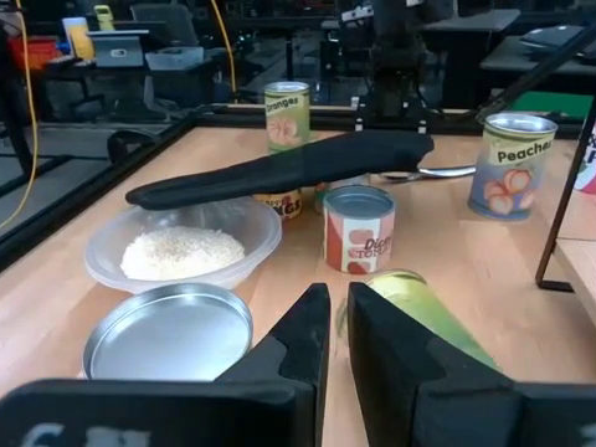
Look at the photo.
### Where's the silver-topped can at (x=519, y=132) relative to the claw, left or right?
Right.

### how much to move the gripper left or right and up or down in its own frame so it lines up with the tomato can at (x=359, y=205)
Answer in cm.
4.2 cm to the right, 4.4 cm down.

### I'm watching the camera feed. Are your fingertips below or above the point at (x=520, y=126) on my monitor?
Below.

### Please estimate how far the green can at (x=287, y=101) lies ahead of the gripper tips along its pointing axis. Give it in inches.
~16.6 in.

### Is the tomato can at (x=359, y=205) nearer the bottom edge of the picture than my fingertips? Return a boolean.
False.

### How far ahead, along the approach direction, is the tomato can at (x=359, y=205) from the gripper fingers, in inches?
~9.2 in.

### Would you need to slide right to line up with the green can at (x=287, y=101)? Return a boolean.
False

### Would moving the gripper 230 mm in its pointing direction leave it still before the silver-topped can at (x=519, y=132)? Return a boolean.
True

